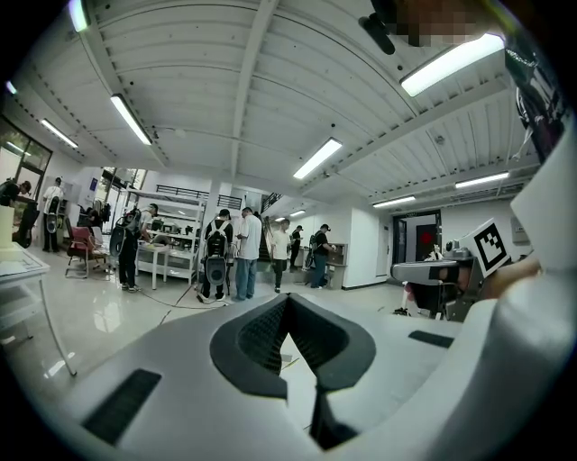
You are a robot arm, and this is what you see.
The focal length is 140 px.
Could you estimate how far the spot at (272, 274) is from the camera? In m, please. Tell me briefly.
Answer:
Roughly 3.80 m from the viewpoint.
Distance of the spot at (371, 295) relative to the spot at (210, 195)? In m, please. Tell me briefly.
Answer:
Best guess: 5.00 m.
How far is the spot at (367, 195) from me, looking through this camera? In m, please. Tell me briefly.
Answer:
Its depth is about 3.92 m.
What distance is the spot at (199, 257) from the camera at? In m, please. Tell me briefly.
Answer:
The camera is 2.92 m from the spot at (199, 257).
